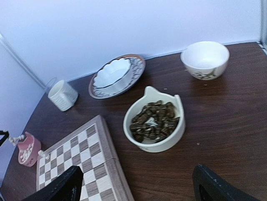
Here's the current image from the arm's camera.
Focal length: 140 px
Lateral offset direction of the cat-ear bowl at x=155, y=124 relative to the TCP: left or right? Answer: Easy: right.
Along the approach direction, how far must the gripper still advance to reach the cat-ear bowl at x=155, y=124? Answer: Close to 185 mm.
